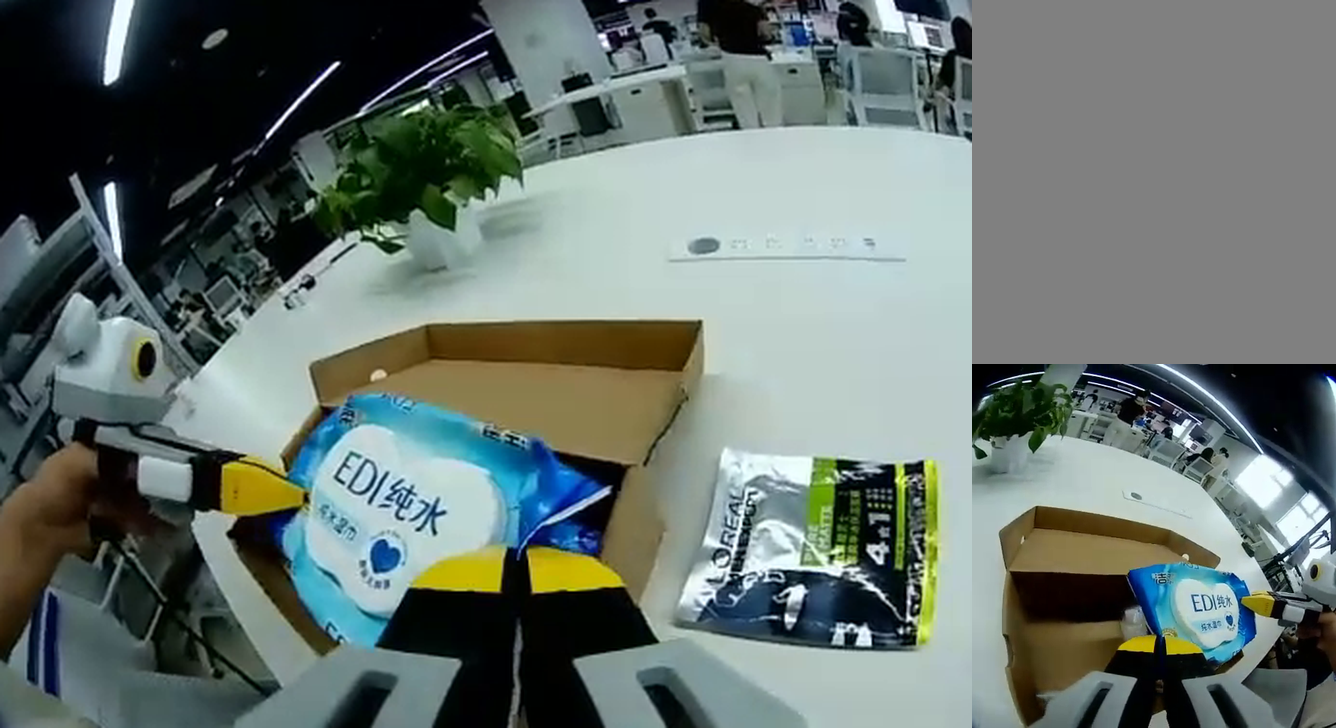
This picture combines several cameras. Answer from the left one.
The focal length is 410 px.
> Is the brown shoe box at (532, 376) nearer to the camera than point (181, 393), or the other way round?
The brown shoe box at (532, 376).
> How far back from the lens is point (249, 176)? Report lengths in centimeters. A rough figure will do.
510 cm.
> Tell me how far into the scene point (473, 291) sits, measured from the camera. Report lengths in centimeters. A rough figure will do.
60 cm.
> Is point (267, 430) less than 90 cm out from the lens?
Yes.
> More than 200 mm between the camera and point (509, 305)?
Yes.
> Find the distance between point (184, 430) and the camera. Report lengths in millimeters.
896 mm.
